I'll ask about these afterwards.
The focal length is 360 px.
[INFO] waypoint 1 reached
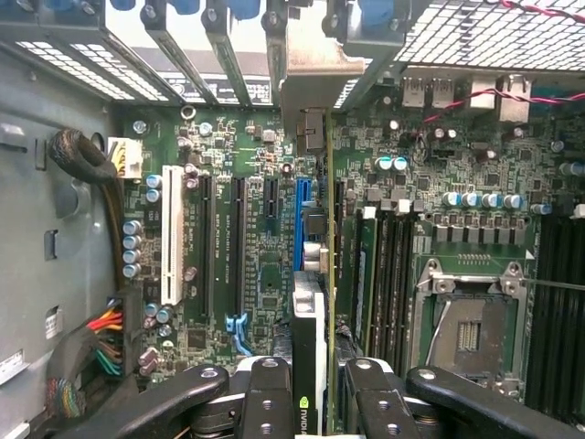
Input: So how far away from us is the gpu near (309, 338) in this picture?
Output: The depth is 121 millimetres.
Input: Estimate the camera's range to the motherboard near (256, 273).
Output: 236 millimetres from the camera.
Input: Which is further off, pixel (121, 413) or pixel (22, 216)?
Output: Probably pixel (22, 216).
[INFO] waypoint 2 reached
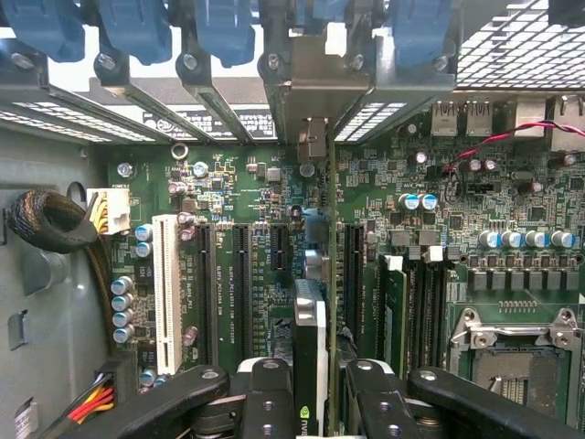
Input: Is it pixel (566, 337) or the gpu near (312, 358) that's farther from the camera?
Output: Pixel (566, 337).
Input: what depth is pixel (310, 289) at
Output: 154 millimetres.
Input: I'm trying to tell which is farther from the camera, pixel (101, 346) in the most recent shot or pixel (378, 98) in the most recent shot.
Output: Pixel (101, 346) in the most recent shot is more distant.
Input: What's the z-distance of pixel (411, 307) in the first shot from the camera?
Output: That's 240 millimetres.
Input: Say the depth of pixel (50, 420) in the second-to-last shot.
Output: Its depth is about 167 millimetres.
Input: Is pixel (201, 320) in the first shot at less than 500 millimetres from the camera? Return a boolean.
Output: True
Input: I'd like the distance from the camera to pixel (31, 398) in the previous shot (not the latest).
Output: Pixel (31, 398) in the previous shot (not the latest) sits about 162 millimetres away.
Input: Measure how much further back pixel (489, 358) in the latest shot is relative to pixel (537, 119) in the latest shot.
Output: Roughly 37 millimetres farther from the camera.
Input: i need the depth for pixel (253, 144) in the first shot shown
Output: Estimated at 230 millimetres.
